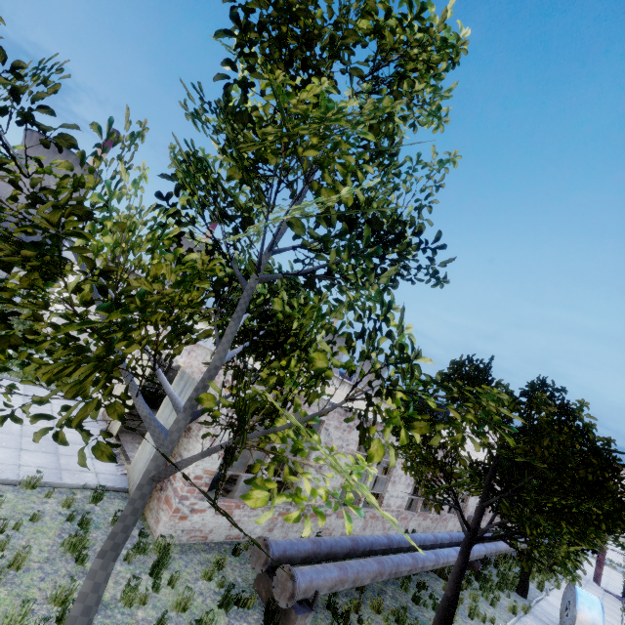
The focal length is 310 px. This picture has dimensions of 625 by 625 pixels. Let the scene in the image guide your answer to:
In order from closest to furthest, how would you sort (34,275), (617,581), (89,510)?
(34,275) → (89,510) → (617,581)

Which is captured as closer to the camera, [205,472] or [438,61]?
[438,61]

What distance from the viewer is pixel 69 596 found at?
18.2ft

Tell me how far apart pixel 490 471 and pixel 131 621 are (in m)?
9.65

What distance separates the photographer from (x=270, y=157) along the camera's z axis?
4.05 metres

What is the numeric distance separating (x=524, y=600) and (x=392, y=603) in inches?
416

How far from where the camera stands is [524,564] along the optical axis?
323 inches

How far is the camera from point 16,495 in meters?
7.62

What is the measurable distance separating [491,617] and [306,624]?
918cm

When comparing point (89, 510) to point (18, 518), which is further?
point (89, 510)

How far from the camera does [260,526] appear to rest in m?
10.3

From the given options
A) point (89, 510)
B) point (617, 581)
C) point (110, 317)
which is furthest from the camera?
point (617, 581)

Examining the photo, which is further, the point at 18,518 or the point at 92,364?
the point at 18,518

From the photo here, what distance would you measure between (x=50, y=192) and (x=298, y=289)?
4509 millimetres

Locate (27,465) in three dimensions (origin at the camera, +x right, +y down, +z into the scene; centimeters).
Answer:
(-814, 437, 894)

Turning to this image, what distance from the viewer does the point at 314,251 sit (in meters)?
4.95

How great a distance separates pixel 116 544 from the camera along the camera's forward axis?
3.61m

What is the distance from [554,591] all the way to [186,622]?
23663 millimetres

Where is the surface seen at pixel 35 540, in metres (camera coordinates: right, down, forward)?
(-5.86, 4.83, 6.62)

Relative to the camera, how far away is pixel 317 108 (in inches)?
159

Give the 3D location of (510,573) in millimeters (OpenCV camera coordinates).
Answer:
(11667, 15413, 18438)

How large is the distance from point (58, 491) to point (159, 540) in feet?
10.1

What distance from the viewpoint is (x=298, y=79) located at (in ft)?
15.1
